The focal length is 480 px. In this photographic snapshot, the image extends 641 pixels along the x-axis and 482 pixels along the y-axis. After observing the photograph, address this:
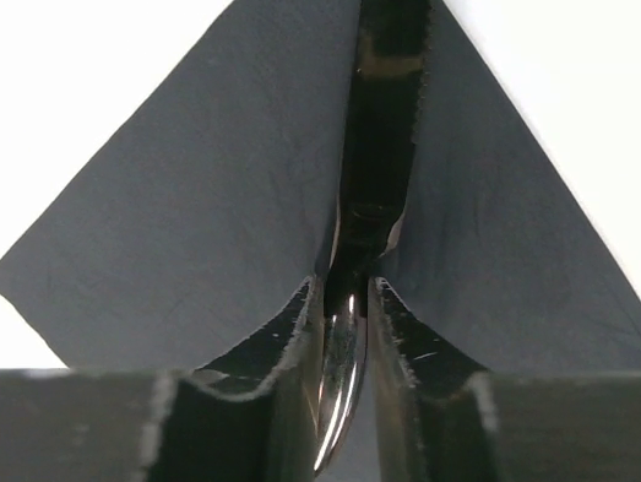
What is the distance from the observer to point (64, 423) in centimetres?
3.3

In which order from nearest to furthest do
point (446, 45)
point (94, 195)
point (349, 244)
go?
1. point (446, 45)
2. point (349, 244)
3. point (94, 195)

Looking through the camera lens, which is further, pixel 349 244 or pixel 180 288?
pixel 180 288

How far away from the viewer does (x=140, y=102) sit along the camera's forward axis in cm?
15.5

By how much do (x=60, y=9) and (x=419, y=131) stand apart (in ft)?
0.390

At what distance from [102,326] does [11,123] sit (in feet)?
0.273

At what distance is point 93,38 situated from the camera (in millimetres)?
153

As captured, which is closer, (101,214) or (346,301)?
(346,301)

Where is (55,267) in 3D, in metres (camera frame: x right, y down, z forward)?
(-0.104, 0.011, 0.194)

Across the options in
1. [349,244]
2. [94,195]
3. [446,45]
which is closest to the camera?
[446,45]

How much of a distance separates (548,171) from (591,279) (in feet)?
0.115

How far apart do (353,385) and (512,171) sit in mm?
90

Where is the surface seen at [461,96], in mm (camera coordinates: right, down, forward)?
(38, -39, 127)

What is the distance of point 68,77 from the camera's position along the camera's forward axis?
0.161 metres

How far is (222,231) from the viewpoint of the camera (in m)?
0.164

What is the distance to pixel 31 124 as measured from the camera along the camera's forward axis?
173 millimetres

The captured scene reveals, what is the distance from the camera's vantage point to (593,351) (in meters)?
0.143

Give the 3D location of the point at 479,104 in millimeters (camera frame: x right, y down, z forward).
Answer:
(43, -37, 126)

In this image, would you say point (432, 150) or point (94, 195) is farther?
point (94, 195)

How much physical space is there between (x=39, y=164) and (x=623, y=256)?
19.6cm

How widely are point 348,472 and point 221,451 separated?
162 mm

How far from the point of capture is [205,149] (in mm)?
154

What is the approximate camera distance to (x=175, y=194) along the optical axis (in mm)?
164
